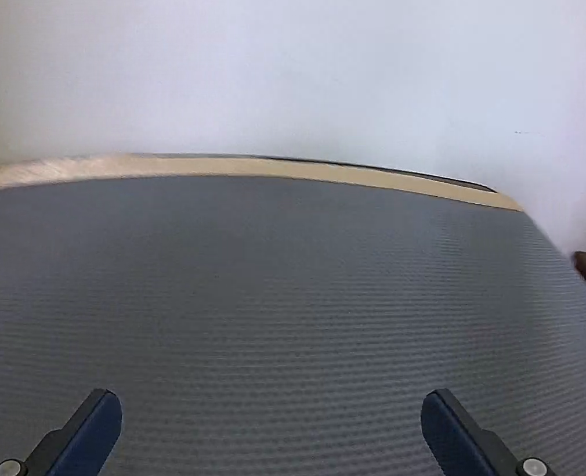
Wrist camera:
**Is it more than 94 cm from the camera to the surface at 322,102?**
nope

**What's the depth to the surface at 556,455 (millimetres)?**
approximately 191 mm

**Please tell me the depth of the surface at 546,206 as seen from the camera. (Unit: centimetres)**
approximately 62.9 cm

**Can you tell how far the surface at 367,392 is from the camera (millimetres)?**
approximately 222 mm

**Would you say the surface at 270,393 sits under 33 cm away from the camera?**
yep

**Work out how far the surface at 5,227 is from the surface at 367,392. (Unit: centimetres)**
approximately 39.0 cm

